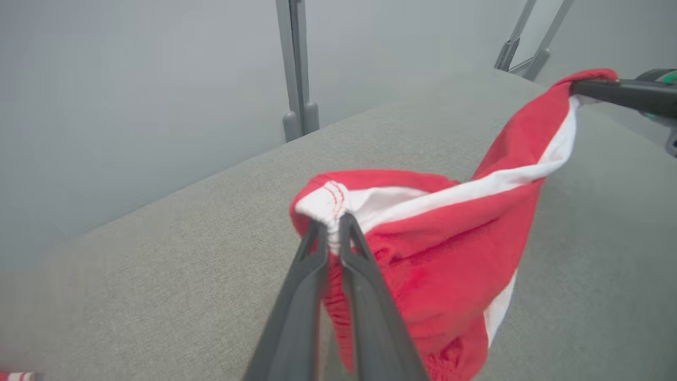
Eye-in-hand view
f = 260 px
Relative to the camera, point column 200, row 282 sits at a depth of 25.3 cm.
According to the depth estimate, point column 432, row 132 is 41.2 cm from the camera.
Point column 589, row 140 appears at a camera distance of 42.1 cm.
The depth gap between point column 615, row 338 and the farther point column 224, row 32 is 23.1 cm.
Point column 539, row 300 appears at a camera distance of 24.9 cm.
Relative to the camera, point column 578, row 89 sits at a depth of 20.1 cm.
